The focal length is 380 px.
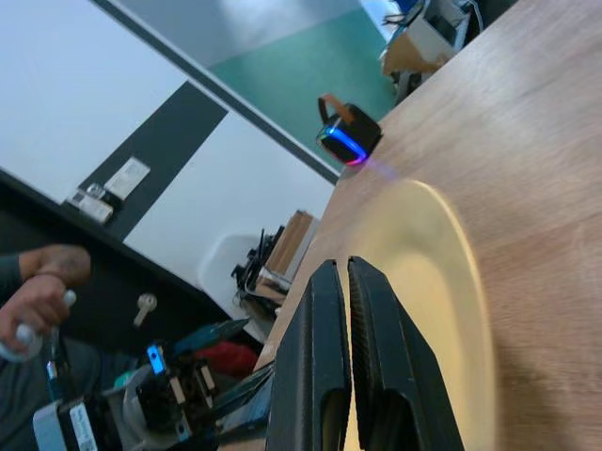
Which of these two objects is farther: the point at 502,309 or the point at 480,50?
the point at 480,50

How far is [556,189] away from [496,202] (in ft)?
0.155

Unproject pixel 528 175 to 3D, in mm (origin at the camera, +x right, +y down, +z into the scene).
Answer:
(171, -33, 285)

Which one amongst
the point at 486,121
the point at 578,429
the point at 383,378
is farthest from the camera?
the point at 486,121

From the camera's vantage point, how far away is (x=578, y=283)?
202 millimetres

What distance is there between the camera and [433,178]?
40.4 centimetres

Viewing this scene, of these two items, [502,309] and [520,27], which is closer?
[502,309]

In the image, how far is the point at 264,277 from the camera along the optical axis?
1104 mm

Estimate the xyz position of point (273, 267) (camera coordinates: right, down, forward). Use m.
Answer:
(-0.082, 0.137, 1.097)

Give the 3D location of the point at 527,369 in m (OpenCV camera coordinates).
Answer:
(0.117, 0.078, 0.196)

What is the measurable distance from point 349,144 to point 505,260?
0.417 m

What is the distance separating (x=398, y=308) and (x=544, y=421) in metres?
0.150

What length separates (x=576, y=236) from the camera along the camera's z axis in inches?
8.66

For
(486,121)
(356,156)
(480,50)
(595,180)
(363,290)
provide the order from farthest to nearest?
(356,156) > (480,50) > (486,121) > (595,180) > (363,290)

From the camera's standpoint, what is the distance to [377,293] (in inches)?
3.33

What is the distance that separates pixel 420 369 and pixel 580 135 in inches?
10.66

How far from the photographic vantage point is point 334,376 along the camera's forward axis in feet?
0.213

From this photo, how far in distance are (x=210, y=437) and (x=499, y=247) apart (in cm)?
24.7

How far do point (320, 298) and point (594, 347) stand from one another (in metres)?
0.166

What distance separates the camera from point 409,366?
0.069m

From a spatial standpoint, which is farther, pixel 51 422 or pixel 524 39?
pixel 524 39

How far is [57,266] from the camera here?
42.41 inches

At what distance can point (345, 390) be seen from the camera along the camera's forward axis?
6.4 cm
